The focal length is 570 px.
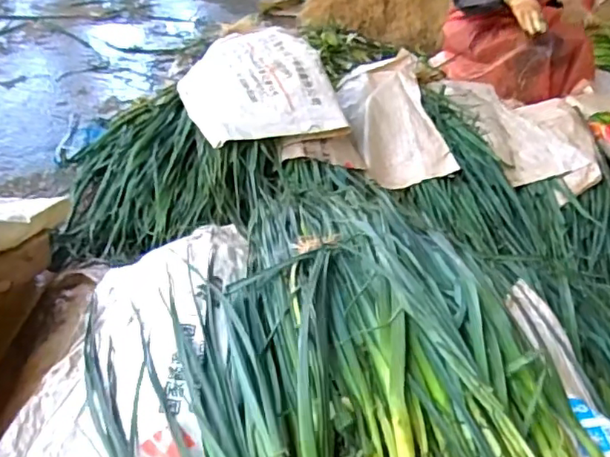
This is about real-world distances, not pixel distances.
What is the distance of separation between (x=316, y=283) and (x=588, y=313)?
1.851 feet

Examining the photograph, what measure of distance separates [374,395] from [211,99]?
85.3 cm

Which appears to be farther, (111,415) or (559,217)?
(559,217)

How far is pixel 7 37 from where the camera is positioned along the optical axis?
227.6 centimetres

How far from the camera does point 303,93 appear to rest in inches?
49.08

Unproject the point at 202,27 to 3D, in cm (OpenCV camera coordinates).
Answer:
(-46.9, -92.7, 263.0)

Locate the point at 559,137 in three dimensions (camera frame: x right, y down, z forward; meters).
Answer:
(0.672, -0.240, 1.512)

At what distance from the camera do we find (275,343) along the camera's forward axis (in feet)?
2.274

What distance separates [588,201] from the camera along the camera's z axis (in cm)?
136.0

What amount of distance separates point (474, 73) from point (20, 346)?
1.647 meters

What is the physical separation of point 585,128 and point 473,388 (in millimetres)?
1203

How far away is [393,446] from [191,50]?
212.2 centimetres

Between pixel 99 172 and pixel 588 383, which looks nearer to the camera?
pixel 588 383

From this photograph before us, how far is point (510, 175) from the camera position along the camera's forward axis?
138.6 centimetres

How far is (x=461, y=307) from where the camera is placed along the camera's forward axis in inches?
27.94

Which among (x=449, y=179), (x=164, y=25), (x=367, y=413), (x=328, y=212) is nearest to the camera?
(x=367, y=413)

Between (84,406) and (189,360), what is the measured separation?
12.0 centimetres

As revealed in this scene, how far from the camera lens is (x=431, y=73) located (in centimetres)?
172.5

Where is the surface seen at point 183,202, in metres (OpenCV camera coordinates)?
(-0.247, -0.052, 1.162)

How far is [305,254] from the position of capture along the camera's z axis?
0.815 metres

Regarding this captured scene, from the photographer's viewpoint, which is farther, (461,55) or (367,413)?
(461,55)

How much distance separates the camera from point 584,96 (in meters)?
1.763

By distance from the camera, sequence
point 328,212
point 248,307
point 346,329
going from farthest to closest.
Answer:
point 328,212, point 248,307, point 346,329
